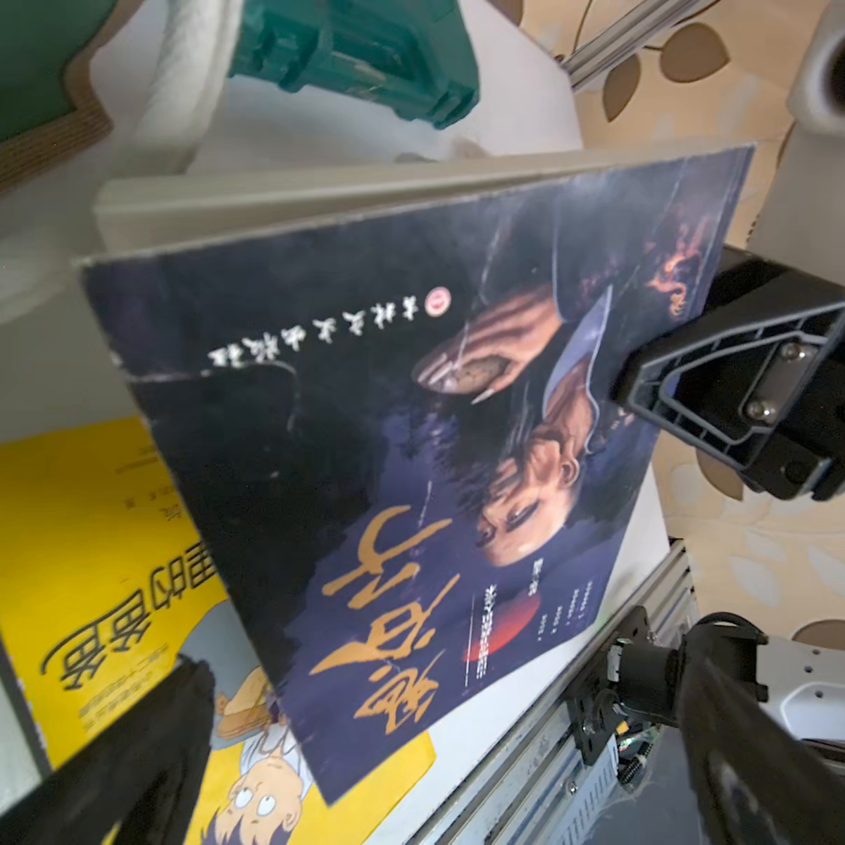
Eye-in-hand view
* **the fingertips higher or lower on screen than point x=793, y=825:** higher
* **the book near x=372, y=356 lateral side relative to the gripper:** left
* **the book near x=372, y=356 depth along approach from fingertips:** 2.9 cm
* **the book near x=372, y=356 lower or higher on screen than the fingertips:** higher
